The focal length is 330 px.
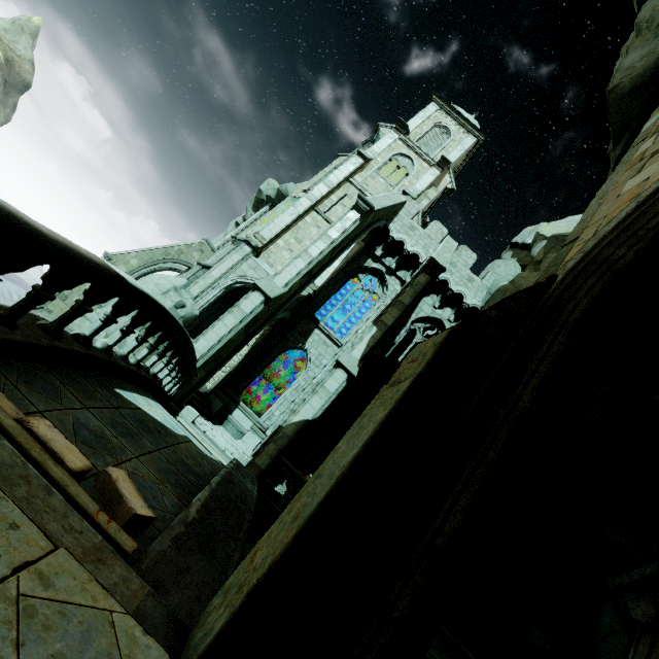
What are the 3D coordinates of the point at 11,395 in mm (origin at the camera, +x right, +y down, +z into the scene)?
(-3252, 680, 3373)

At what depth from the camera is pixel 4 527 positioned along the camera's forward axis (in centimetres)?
172

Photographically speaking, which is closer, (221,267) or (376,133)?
(221,267)

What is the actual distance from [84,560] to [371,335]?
1164cm

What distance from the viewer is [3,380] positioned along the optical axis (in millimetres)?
3463

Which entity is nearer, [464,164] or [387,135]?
[387,135]

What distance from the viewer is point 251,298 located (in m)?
12.3

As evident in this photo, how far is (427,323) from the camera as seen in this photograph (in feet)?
66.9

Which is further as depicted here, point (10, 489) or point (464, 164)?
point (464, 164)

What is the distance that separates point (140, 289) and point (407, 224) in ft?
60.4

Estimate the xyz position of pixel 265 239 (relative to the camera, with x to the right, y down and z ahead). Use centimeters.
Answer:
(-377, -527, 1928)

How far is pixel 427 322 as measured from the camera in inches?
802

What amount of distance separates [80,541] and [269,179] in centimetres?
3127

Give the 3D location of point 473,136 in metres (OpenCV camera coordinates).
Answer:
(11.78, -15.83, 27.02)

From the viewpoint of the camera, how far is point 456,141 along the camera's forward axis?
26.5 m

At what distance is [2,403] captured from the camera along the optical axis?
9.59 feet

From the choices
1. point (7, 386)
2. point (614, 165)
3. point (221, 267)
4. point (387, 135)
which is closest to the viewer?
point (7, 386)

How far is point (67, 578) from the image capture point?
1.74m

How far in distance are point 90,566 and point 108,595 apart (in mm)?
404

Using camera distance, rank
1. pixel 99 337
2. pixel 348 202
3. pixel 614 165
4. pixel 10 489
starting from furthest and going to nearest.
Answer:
pixel 348 202
pixel 99 337
pixel 614 165
pixel 10 489

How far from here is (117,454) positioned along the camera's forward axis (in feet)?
13.0

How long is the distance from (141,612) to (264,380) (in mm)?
23776

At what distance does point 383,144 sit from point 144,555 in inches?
1049
